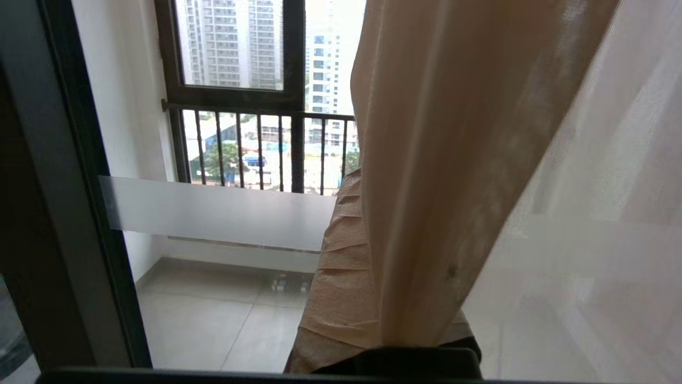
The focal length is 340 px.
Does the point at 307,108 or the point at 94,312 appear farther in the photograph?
the point at 307,108

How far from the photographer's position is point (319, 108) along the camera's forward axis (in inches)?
71.59

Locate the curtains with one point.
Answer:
[426,160]

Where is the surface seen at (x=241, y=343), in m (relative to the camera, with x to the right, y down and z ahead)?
(-0.493, 0.687, 1.626)

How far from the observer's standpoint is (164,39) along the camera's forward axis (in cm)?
175.9

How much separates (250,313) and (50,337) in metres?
1.431

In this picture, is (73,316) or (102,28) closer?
(73,316)

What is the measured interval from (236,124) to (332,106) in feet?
1.795

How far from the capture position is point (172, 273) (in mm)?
2028

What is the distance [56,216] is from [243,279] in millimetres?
1704

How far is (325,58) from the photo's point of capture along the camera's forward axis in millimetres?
1723

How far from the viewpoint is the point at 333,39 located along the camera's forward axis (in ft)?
5.527

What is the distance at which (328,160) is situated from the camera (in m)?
1.912

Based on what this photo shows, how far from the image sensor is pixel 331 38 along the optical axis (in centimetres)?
168.3

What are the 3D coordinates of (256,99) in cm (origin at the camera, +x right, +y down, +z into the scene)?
(-47.4, -53.0, 183.1)

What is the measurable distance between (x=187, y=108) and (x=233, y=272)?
38.39 inches

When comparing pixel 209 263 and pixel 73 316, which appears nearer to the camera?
pixel 73 316

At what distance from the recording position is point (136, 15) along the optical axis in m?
1.656
